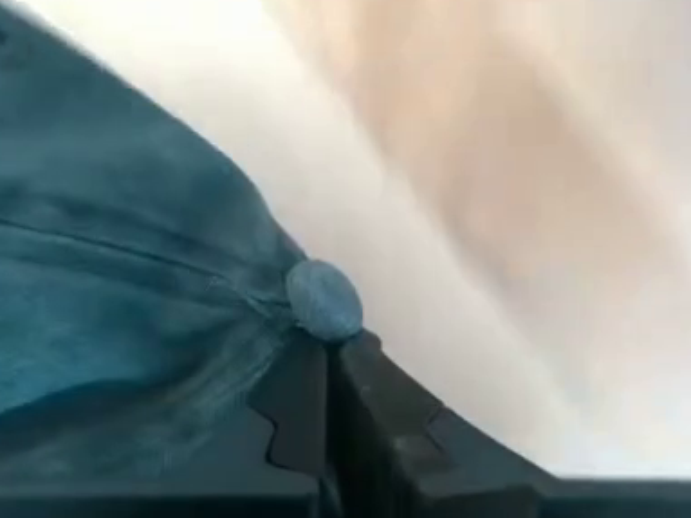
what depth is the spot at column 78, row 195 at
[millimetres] roughly 126 mm
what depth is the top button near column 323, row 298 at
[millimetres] roughly 110 mm
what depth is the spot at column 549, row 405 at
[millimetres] roughly 153 mm
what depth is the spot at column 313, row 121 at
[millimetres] roughly 156 mm
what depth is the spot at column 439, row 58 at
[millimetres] roughly 160 mm
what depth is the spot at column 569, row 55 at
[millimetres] roughly 163 mm
